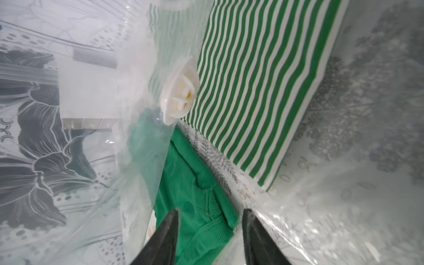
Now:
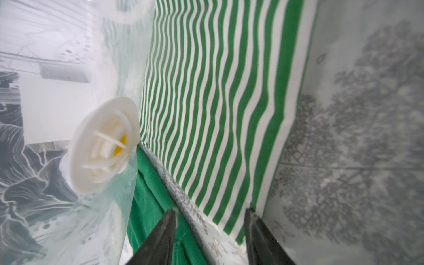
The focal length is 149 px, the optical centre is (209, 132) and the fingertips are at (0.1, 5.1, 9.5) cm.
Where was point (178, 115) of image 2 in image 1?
[217, 88]
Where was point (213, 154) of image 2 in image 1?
[248, 116]
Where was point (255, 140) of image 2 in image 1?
[289, 98]
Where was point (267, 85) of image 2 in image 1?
[306, 54]
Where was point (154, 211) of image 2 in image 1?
[184, 173]
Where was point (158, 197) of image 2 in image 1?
[189, 160]
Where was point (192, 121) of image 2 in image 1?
[230, 91]
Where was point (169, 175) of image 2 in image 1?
[201, 139]
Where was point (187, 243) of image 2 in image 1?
[217, 190]
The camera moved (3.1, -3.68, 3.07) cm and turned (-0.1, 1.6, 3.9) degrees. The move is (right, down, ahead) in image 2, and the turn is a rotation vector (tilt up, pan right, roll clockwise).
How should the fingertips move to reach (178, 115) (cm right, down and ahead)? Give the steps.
Match in image 1: (217, 88)
Lens distortion: small
With the camera's turn undone = (217, 88) rotated by (0.1, -1.6, -3.9) degrees = (210, 87)
Shift in x = 210 - 178 = 32 px
Pixels from centre = 210 - 209 = 1 px
Depth = (focal length * move right - pixels from centre * move ahead) / shift = (149 * 3.1 - 1 * 3.07) / 32 = (461.9 - 3.07) / 32 = 458.83 / 32 = 14.3 cm
Right of the camera ≈ -3.1 cm
Down from the camera ≈ -1.5 cm
Offset = (right, down, depth) - fingertips = (-3.1, -1.5, 14.3) - (0.1, 5.1, 9.5) = (-3.2, -6.6, 4.8) cm
Would the fingertips close on that exact spot? no
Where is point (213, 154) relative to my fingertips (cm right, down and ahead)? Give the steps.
Match in image 1: (248, 116)
Lens distortion: small
With the camera's turn undone = (248, 116) rotated by (0.1, -1.6, -3.9) degrees = (242, 113)
Shift in y = 113 - 154 = -41 px
Pixels from centre = 113 - 132 = -19 px
Depth = (focal length * move down - pixels from centre * move ahead) / shift = (149 * (-3.68) - (-19) * 3.07) / (-41) = (-548.32 - (-58.33)) / (-41) = -489.99 / (-41) = 12.0 cm
Right of the camera ≈ 0.3 cm
Down from the camera ≈ 1.6 cm
Offset = (right, down, depth) - fingertips = (0.3, 1.6, 12.0) - (0.1, 5.1, 9.5) = (0.2, -3.5, 2.5) cm
Would the fingertips close on that exact spot? no
